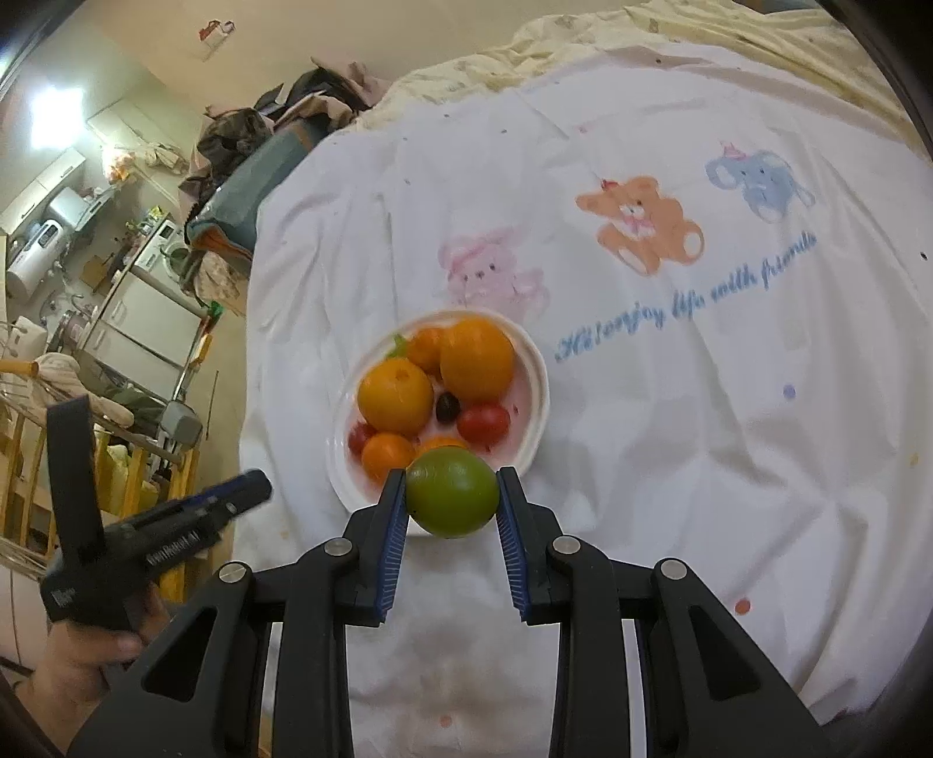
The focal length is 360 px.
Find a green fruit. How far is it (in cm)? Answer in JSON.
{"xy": [452, 490], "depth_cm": 10.6}
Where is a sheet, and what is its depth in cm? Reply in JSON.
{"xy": [721, 230], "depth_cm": 22.6}
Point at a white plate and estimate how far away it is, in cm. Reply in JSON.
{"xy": [529, 396], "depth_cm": 25.6}
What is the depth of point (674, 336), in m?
0.22
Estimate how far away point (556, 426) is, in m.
0.24
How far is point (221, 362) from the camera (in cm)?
176.1
